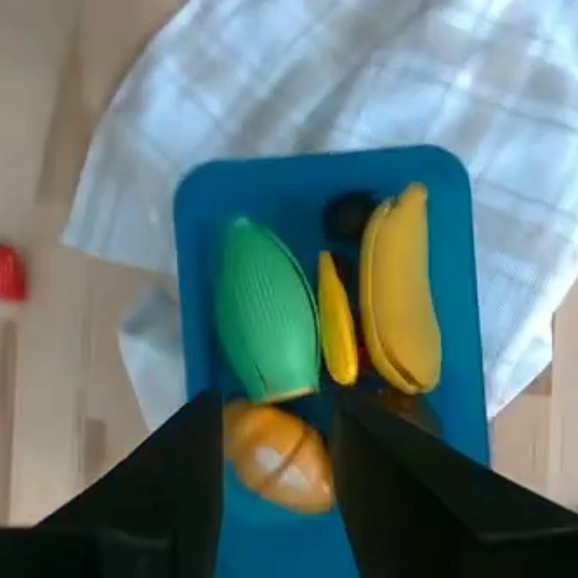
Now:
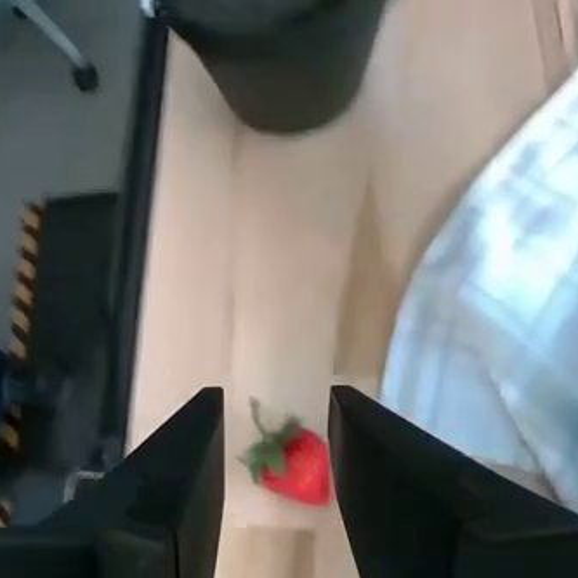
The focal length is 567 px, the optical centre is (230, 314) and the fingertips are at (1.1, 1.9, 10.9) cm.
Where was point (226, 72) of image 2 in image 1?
out of view
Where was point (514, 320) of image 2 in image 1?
[165, 159]
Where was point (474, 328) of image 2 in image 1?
[137, 165]
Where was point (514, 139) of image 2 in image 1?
out of view
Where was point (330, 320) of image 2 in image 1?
[36, 157]
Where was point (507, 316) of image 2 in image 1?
[160, 156]
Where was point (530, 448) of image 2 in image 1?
[164, 259]
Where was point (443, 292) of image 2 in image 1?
[118, 133]
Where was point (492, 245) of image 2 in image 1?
[159, 93]
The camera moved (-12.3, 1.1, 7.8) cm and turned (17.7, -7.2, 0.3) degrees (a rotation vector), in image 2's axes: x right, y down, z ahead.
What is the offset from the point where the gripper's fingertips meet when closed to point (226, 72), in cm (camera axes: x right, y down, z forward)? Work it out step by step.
Same point in image 1: out of view, so can't triangulate
Depth by eye ≈ 27.3 cm
Right of the camera = (x - centre x) · depth / focal length = (226 - 230) · 27.3 / 567 = -0.2 cm
Down from the camera = (y - centre y) · depth / focal length = (72 - 314) · 27.3 / 567 = -11.7 cm
From the fingertips = (right, down, depth) - fingertips = (-0.2, -11.7, 27.3) - (1.1, 1.9, 10.9) = (-1.3, -13.6, 16.4) cm
Between the fingers? no
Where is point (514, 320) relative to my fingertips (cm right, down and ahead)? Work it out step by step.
Same point in image 1: (165, 159)
Lens distortion: small
Without the rotation = (165, 159) rotated by (-17.7, 7.2, -0.3) degrees = (238, 339)
Shift in x = 238 - 514 = -276 px
Pixels from centre = 238 - 230 = 8 px
Depth = (focal length · move right - pixels from centre · move ahead) / shift = (567 · (-12.3) - 8 · 7.8) / (-276) = (-6974.1 - 62.4) / (-276) = -7036.5 / (-276) = 25.5 cm
Right of the camera = (x - centre x) · depth / focal length = (514 - 230) · 25.5 / 567 = 12.8 cm
Down from the camera = (y - centre y) · depth / focal length = (320 - 314) · 25.5 / 567 = 0.3 cm
From the fingertips = (right, down, depth) - fingertips = (12.8, 0.3, 25.5) - (1.1, 1.9, 10.9) = (11.7, -1.6, 14.6) cm
Between the fingers? no
